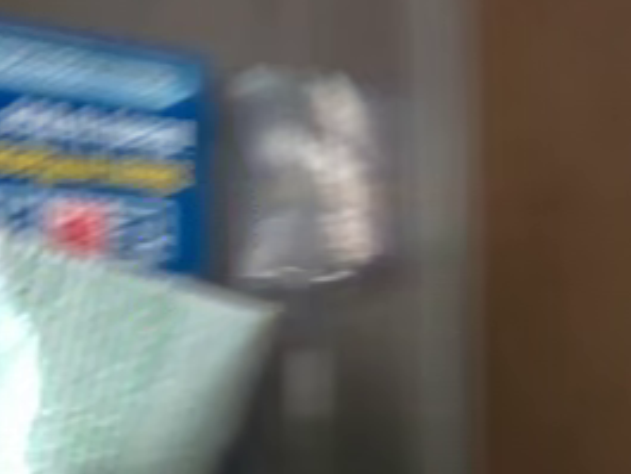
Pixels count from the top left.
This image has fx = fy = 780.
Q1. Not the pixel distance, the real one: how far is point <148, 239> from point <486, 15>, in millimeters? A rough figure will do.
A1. 161 millimetres

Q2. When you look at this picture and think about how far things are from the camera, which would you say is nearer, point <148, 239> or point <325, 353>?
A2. point <148, 239>

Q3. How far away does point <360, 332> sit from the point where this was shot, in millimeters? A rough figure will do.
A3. 228 millimetres

